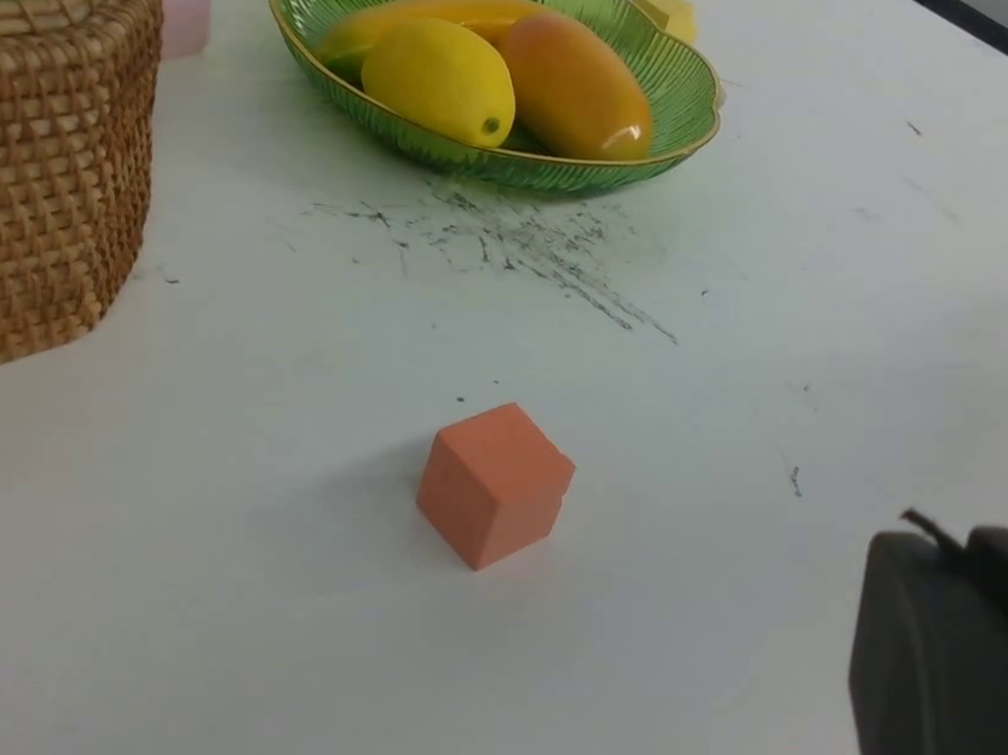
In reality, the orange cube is 5cm wide.
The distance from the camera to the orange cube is 35cm.
